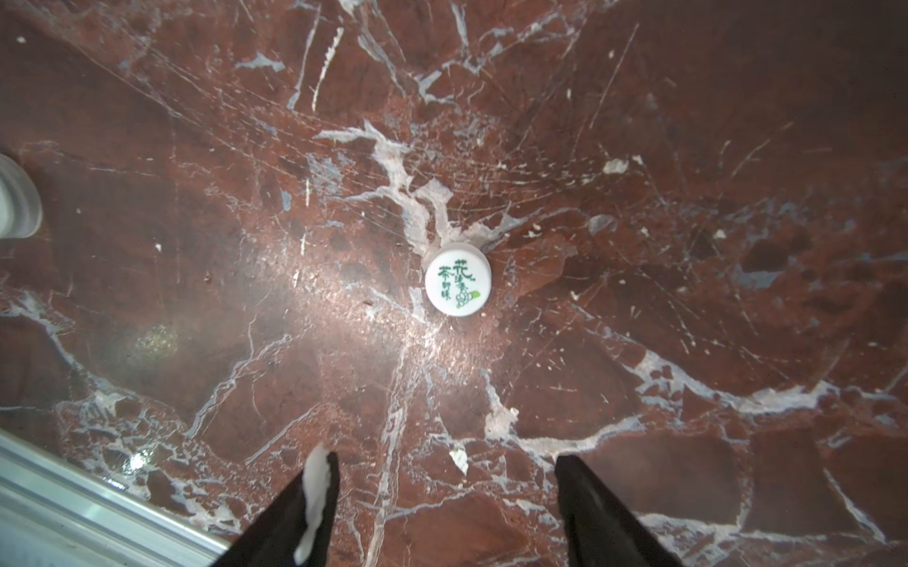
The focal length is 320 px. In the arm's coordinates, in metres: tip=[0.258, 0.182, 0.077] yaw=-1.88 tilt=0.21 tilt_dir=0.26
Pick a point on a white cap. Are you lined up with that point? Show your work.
White cap: at (458, 274)
Where the gripper would land: (462, 350)
Offset right in the image ≈ -0.001 m
Offset up in the image ≈ 0.040 m
Image right, in the arm's axes = (cos(yaw), sin(yaw)) = (cos(-1.88), sin(-1.88)) = (-0.304, -0.953)
Image up, in the arm's axes = (-sin(yaw), cos(yaw)) = (0.953, -0.304)
Move = offset right · image right + offset up · image up = -0.001 · (-0.304, -0.953) + 0.040 · (0.953, -0.304) = (0.038, -0.011) m
New position = tip + move = (0.258, 0.182) + (0.038, -0.011) = (0.296, 0.171) m
Distance to move = √(0.038² + (-0.011)²) = 0.040 m
Lined up (within 0.02 m)? 0.040 ≥ 0.02, so no
